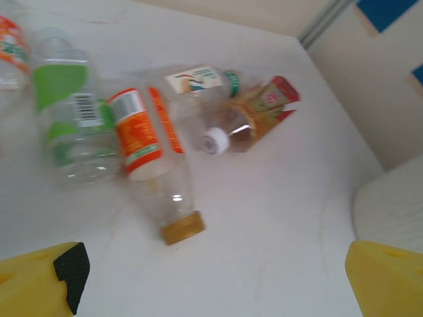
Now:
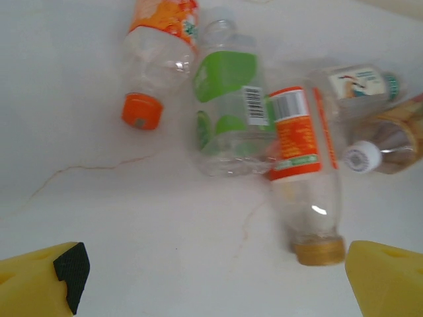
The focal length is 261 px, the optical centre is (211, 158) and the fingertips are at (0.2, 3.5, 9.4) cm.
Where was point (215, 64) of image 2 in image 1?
[42, 77]
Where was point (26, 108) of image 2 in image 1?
out of view
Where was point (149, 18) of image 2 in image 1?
out of view
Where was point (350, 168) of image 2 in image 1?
[207, 152]
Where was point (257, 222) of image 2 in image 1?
[123, 219]
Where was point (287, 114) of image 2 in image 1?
[125, 114]
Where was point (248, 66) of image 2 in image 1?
[77, 76]
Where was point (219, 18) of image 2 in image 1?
[48, 37]
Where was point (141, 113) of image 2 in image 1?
out of view
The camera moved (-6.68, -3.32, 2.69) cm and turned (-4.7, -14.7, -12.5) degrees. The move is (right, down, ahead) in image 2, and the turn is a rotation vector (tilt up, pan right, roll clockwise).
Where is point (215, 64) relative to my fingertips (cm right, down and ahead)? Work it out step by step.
Match in image 1: (42, 77)
Lens distortion: small
With the camera's turn undone = (42, 77) rotated by (4.7, 14.7, 12.5) degrees = (142, 38)
Parallax in x = 142 - 215 = -73 px
Pixels from centre = 142 - 211 = -69 px
Depth = (focal length * move right - pixels from centre * move ahead) / parallax = (261 * (-6.68) - (-69) * 2.69) / (-73) = (-1743.48 - (-185.61)) / (-73) = -1557.87 / (-73) = 21.3 cm
Right of the camera = (x - centre x) * depth / focal length = (215 - 211) * 21.3 / 261 = 0.3 cm
Down from the camera = (y - centre y) * depth / focal length = (64 - 158) * 21.3 / 261 = -7.7 cm
Offset = (right, down, depth) - fingertips = (0.3, -7.7, 21.3) - (0.2, 3.5, 9.4) = (0.1, -11.2, 11.9) cm
Between the fingers? no
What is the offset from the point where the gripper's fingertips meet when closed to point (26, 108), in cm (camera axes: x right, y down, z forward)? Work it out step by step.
Match in image 1: out of view, so can't triangulate
Estimated depth ~ 19.6 cm
Right of the camera ~ -14.2 cm
Down from the camera ~ -3.8 cm
Offset = (right, down, depth) - fingertips = (-14.2, -3.8, 19.6) - (0.2, 3.5, 9.4) = (-14.4, -7.3, 10.2) cm
Between the fingers? no
